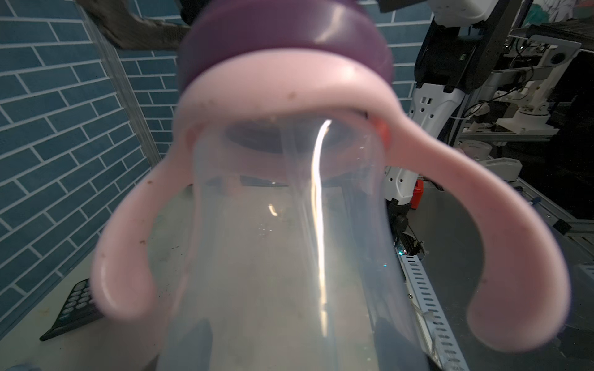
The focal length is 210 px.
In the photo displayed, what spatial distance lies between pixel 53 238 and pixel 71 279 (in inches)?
4.06

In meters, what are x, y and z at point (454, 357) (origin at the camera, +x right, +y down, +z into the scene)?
(0.271, 0.245, 0.342)

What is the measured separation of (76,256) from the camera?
1.791 ft

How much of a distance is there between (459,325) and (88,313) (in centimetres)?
69.9

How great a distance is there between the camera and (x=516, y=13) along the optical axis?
0.27m

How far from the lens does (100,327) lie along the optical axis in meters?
0.40

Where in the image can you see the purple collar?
(282,38)

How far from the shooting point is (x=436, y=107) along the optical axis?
0.33 m

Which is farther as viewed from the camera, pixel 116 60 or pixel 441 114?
pixel 116 60

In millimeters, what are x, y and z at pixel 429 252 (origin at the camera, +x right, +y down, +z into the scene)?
(337, 121, 501)

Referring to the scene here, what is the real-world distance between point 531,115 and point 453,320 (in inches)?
42.29

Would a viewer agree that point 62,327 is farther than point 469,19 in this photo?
Yes

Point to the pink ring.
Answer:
[289,83]

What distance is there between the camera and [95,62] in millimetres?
575

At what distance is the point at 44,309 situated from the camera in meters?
0.43

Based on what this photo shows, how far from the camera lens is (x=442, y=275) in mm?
456

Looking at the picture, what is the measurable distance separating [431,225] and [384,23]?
0.50 meters

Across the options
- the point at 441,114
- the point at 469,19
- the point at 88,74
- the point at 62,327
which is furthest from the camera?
the point at 88,74

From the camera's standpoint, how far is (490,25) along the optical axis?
27.4cm
